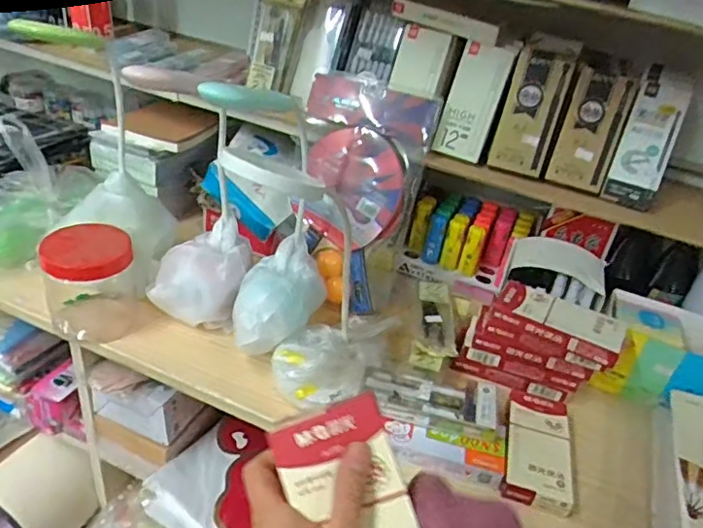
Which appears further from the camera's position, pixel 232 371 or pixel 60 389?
pixel 60 389

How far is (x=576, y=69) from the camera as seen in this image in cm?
78.8

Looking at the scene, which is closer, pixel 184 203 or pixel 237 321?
pixel 237 321

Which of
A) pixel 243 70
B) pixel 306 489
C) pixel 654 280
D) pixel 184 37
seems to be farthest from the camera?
pixel 184 37

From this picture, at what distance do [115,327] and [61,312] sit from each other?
3.61 inches

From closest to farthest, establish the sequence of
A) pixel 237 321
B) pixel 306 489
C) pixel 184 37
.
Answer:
pixel 306 489 < pixel 237 321 < pixel 184 37

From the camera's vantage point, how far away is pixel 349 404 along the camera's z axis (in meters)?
0.357

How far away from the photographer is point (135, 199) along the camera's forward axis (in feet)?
2.580

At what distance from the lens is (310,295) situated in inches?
29.70

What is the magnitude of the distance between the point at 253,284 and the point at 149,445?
0.326m

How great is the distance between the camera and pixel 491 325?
0.720 metres

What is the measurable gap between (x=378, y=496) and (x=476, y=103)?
59.6 centimetres

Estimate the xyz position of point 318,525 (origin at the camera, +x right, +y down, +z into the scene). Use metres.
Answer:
(-0.018, 0.148, 0.331)

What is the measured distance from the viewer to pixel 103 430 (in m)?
0.890

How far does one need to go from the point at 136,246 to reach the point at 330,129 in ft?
1.005

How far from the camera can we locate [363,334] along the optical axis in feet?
2.525

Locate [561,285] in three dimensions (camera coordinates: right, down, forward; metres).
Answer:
(0.271, 0.028, 0.756)

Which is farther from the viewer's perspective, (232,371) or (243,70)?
(243,70)

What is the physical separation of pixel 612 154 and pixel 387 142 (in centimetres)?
29.9

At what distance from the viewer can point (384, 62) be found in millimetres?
878

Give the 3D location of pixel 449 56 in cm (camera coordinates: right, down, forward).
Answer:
(13.5, -28.6, 81.0)

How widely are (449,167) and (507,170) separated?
0.079m

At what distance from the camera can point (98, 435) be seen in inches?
35.59
